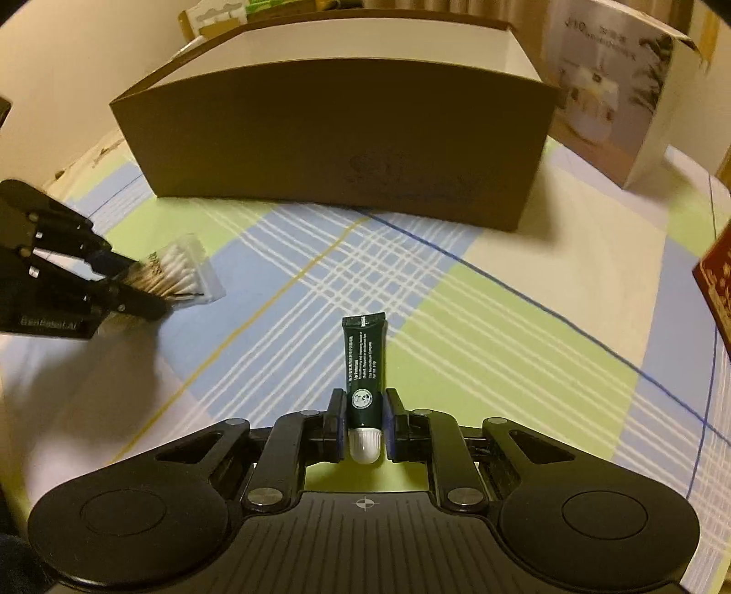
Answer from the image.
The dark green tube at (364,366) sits 6.5 inches from the camera.
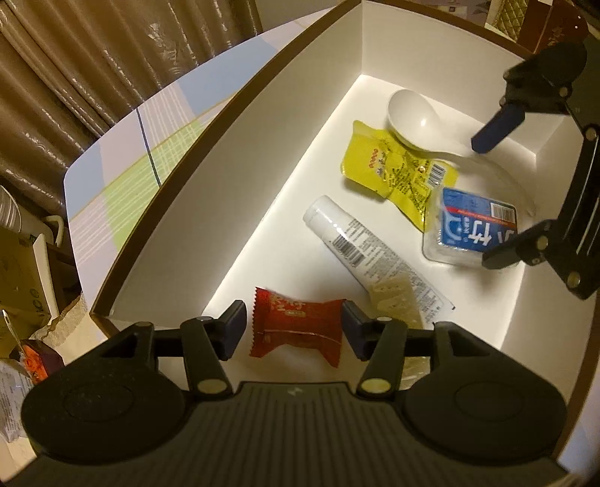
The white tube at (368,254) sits 7.9 inches from the camera.
